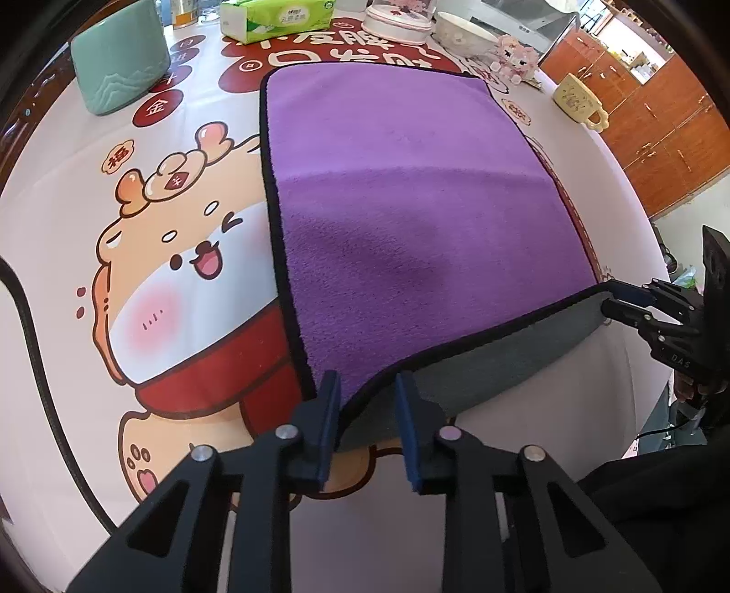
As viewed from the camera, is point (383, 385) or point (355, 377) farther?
point (355, 377)

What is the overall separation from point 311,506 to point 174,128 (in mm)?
291

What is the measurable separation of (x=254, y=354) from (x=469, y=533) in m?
0.126

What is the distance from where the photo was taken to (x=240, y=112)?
0.175 m

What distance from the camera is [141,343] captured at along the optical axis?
0.122m

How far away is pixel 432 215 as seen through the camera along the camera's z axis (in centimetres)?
17.9

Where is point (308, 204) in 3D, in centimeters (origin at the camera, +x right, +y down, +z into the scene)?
(-3.3, -6.4, 16.0)

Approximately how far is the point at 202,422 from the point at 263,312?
0.069 meters

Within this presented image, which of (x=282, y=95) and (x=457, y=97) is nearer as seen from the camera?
(x=282, y=95)

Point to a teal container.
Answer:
[121, 68]

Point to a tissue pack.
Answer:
[278,18]

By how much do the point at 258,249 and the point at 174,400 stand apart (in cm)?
9.8

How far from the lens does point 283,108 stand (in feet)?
0.582

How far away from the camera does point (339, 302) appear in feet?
0.489

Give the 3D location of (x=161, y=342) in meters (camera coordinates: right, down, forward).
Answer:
(-0.111, 0.018, 0.125)

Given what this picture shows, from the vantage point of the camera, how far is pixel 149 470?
10.4 centimetres

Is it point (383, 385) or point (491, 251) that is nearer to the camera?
point (383, 385)

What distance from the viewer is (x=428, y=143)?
19.9cm

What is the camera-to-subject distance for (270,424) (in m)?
0.130

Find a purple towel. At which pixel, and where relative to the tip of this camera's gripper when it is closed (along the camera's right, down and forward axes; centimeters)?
(402, 219), offset (2.5, -9.2, 4.1)
